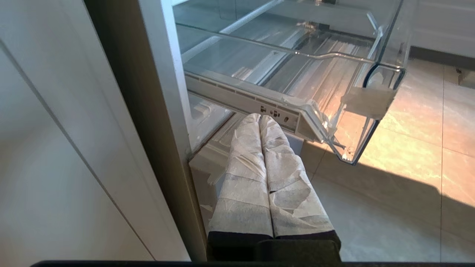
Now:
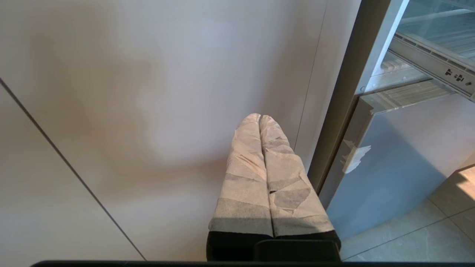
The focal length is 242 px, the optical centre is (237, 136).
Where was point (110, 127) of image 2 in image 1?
out of view
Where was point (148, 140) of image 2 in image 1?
out of view
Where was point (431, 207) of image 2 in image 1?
[358, 184]
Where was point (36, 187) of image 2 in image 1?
out of view
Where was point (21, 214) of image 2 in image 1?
out of view
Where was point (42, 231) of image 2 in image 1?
out of view
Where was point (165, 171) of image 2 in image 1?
out of view
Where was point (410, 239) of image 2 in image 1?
[350, 221]
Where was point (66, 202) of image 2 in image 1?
out of view
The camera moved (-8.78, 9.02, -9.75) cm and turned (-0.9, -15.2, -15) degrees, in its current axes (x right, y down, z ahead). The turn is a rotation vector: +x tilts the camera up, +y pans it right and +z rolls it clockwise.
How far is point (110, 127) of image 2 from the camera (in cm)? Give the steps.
Same point in image 1: out of view, so can't triangulate
Depth ≈ 38.0 cm
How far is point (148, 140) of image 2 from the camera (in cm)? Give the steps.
Same point in image 1: out of view, so can't triangulate
Depth ≈ 42.1 cm
